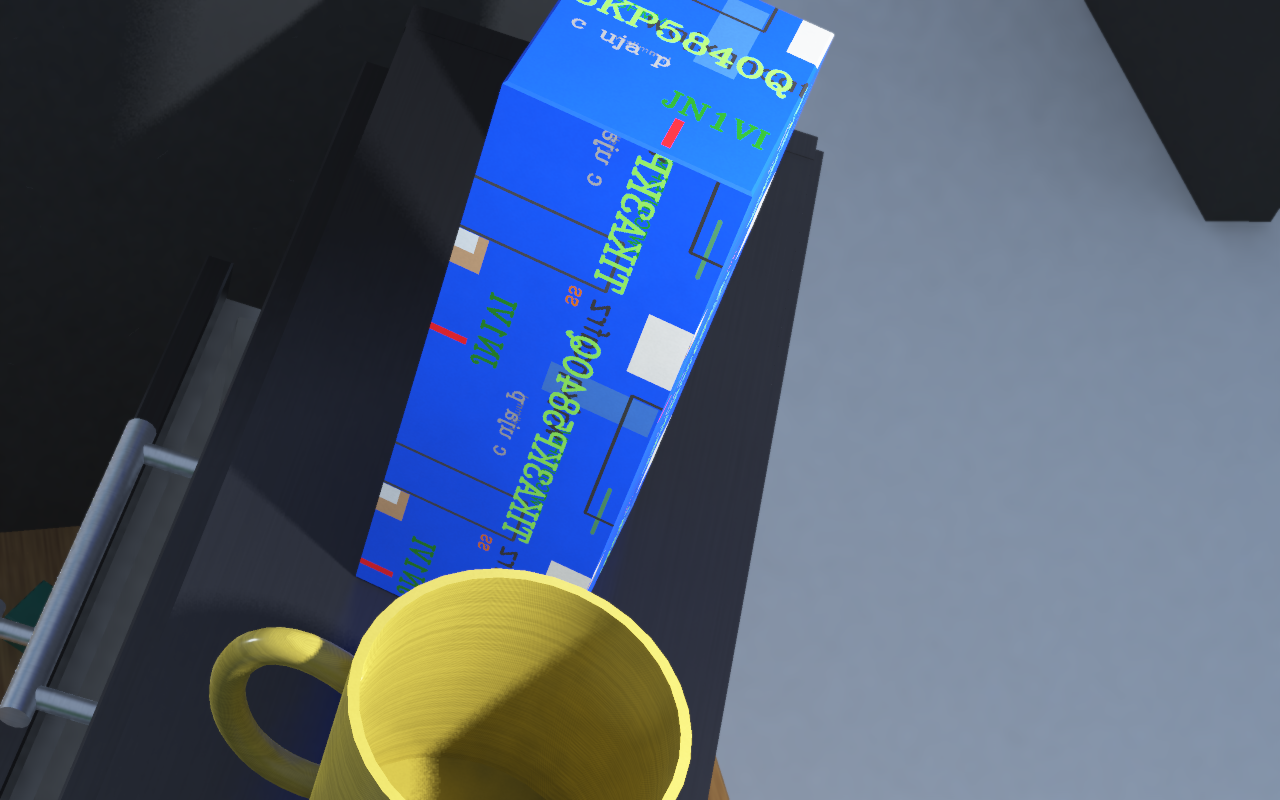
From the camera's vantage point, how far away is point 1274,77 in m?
2.715

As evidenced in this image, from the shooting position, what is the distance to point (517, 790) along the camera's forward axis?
0.691m

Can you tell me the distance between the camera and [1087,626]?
2.363 metres

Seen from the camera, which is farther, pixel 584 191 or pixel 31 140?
pixel 31 140

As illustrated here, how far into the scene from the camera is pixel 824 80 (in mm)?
2836

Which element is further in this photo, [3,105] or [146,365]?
[146,365]

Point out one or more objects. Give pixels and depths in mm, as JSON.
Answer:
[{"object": "mug", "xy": [475, 699], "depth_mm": 670}]

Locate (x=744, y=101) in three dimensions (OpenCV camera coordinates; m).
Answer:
(0.027, -0.077, 0.601)

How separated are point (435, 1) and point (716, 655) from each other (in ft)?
1.253

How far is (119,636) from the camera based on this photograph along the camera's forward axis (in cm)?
95.2

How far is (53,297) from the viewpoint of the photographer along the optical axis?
108.0 cm

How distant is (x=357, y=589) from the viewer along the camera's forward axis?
0.729m

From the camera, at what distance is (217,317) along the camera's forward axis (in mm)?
1014

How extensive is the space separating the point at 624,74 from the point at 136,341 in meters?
0.580

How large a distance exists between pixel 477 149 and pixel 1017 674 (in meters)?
1.528

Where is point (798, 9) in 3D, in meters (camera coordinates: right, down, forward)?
(0.199, -0.490, 2.916)

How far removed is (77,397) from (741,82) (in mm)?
618

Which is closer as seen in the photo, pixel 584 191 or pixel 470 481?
pixel 584 191
